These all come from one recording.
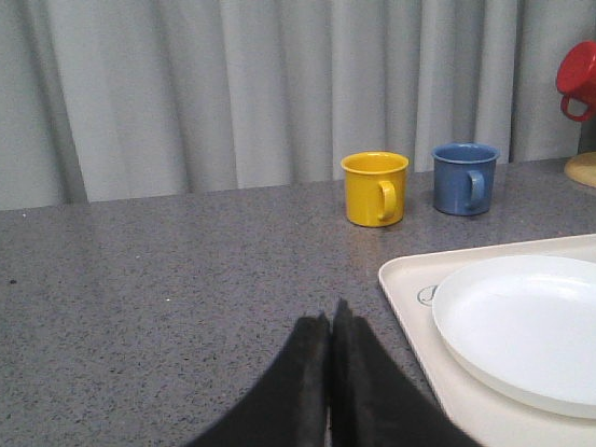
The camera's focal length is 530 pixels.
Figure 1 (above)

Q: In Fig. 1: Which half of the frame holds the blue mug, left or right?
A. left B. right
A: B. right
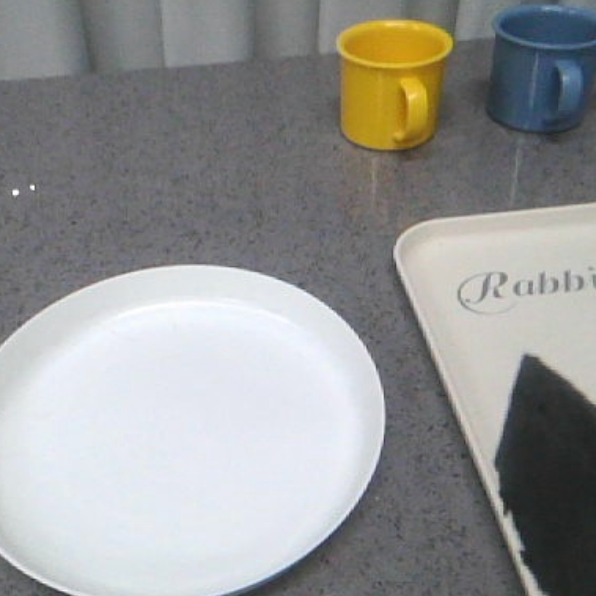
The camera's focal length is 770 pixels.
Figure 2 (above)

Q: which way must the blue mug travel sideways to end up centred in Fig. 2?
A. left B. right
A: A. left
